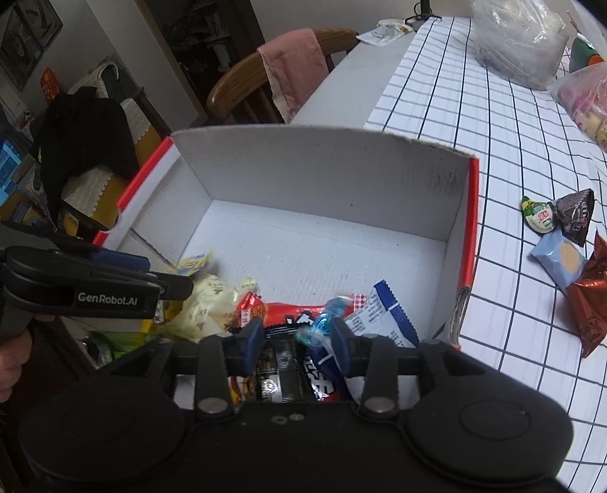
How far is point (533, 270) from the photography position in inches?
7.90

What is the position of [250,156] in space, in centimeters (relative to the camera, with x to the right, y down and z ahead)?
(-4.4, -9.3, 24.5)

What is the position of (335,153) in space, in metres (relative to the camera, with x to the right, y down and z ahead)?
(0.028, -0.080, 0.205)

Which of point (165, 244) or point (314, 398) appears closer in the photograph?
point (314, 398)

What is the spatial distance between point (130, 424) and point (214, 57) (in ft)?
11.200

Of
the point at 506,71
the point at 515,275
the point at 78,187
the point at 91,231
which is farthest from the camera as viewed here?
the point at 91,231

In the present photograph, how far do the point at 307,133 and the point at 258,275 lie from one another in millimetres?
141

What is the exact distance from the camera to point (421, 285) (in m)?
0.226

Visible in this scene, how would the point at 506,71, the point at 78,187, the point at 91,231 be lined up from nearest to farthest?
the point at 506,71, the point at 78,187, the point at 91,231

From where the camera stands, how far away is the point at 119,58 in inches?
43.71

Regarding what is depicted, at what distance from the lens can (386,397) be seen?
0.059 metres

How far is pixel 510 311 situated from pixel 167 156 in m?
0.358

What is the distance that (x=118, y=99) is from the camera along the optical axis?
124.2cm

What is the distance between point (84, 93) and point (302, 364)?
1765 mm

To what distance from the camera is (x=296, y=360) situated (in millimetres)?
175

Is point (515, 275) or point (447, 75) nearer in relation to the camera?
point (515, 275)

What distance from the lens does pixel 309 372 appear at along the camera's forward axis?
176 mm

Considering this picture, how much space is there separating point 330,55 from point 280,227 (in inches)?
23.27

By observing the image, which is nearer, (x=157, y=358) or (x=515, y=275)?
(x=157, y=358)

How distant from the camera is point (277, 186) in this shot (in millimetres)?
269

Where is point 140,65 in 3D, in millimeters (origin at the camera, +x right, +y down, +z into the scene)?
(-999, -1217, 1259)

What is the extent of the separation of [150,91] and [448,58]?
1.754m

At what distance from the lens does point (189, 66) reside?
2425mm
